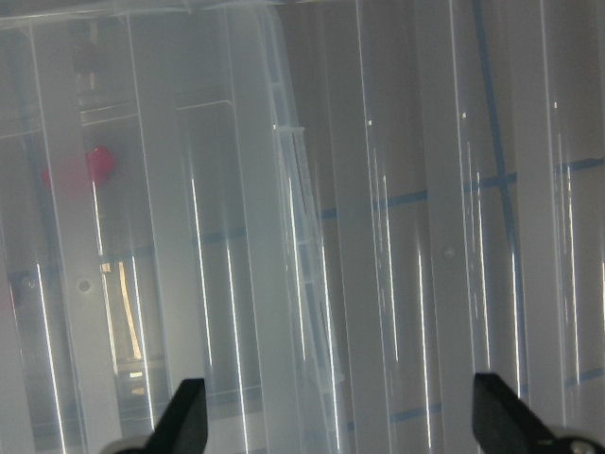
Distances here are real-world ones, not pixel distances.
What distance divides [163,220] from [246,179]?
2.45 inches

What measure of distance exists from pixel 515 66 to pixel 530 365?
206mm

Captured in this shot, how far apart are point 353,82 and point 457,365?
0.20 m

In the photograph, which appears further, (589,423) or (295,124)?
(589,423)

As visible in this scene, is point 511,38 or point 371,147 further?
point 371,147

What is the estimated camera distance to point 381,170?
0.47m

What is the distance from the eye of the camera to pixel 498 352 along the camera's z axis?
0.49 m

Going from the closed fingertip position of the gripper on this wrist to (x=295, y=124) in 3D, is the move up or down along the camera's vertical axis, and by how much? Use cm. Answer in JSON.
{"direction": "up", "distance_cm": 12.9}

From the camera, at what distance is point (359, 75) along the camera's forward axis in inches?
11.42

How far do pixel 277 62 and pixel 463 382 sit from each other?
0.831 ft

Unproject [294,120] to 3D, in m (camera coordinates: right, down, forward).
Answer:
(-0.006, -0.074, 0.302)

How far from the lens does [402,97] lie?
46.3 cm

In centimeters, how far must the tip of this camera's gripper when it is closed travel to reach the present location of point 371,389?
16.5

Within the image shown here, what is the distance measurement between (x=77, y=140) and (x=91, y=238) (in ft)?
0.21

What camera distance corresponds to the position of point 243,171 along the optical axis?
290 millimetres

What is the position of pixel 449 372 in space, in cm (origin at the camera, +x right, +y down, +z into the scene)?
(10.1, 10.0, 30.4)

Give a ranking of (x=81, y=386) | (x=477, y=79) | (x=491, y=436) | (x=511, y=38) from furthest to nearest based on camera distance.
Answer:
1. (x=477, y=79)
2. (x=81, y=386)
3. (x=511, y=38)
4. (x=491, y=436)

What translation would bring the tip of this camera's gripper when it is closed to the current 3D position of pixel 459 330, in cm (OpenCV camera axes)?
(9.5, 1.3, 14.2)

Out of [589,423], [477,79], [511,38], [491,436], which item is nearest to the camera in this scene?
[491,436]

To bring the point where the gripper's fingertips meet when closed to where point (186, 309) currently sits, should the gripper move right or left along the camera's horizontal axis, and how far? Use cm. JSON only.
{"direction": "left", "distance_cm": 9.3}

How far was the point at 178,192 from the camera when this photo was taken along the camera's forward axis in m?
0.29

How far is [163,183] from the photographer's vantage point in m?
0.29

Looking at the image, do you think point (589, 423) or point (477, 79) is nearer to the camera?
point (477, 79)

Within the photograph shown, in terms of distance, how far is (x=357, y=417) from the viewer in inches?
12.35

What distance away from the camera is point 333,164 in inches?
11.43

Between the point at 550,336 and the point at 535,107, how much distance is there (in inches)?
6.20

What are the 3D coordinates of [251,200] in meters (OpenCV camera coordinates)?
(-0.034, -0.019, 0.291)
